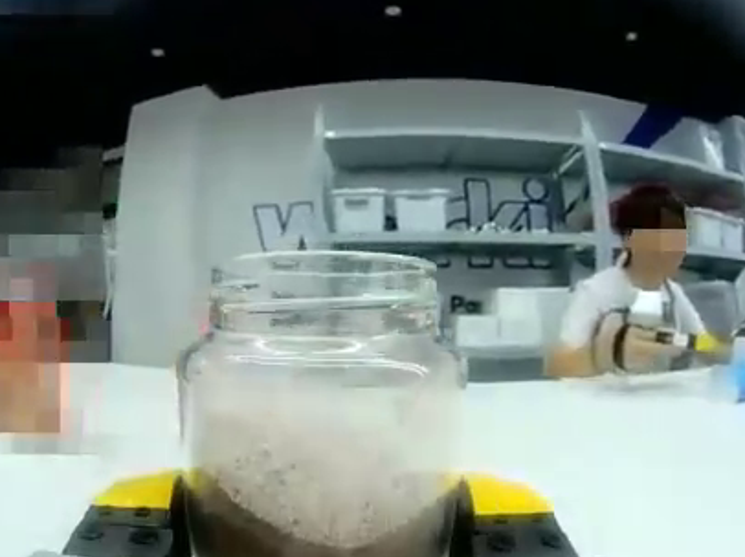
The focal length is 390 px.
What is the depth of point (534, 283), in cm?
221.9
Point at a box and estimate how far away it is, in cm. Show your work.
Position in the image: (358, 207)
Endpoints: (334, 211), (384, 211)
Apparent size = 384 - 334 = 50 px
Physical size ≈ 25.1 cm
Depth = focal length · physical size / apparent size = 390 · 25.1 / 50 = 195.8 cm
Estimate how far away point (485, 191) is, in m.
2.29
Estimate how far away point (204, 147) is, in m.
2.57
